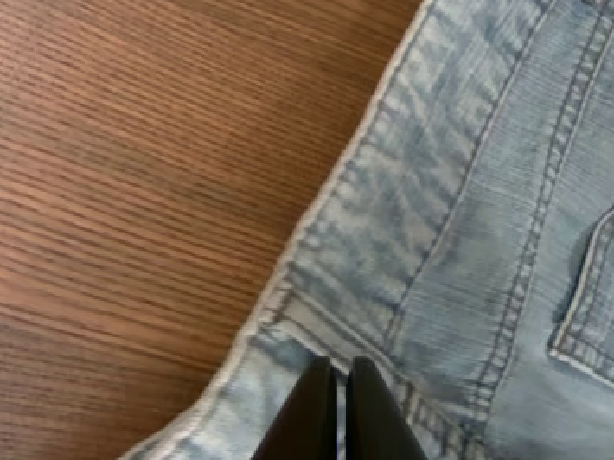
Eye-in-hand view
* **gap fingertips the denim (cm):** 15
